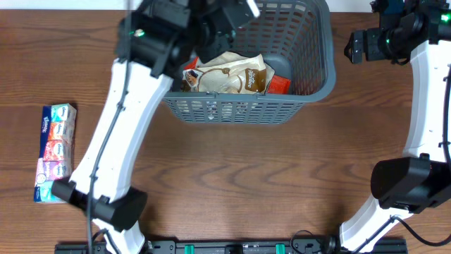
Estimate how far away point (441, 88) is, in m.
0.46
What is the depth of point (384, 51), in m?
0.65
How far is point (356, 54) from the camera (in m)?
0.69
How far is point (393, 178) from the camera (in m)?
0.48
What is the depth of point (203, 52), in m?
0.56
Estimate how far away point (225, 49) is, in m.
0.55
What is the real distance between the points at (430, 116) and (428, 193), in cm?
12.4
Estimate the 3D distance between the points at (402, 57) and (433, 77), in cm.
21.7
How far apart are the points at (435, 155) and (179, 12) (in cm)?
39.9
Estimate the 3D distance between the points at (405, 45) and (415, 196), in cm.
26.2
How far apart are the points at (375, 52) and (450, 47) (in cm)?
19.6
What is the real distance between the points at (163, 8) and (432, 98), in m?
0.40
